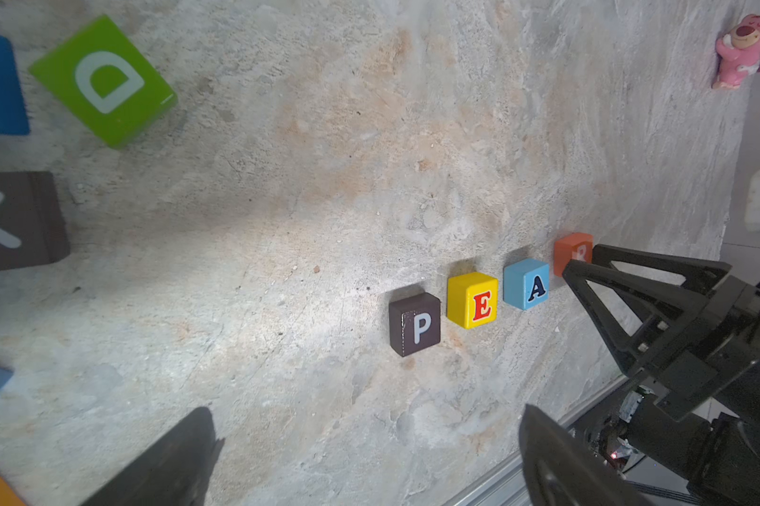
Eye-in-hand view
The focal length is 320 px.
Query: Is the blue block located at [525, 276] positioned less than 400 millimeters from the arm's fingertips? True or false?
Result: True.
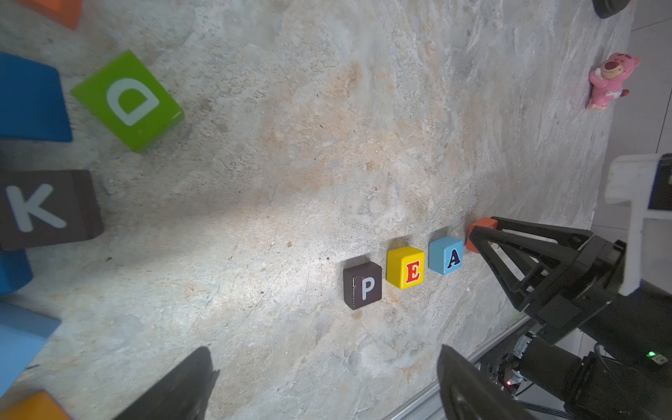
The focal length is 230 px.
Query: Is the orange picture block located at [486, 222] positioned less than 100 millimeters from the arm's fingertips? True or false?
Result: False.
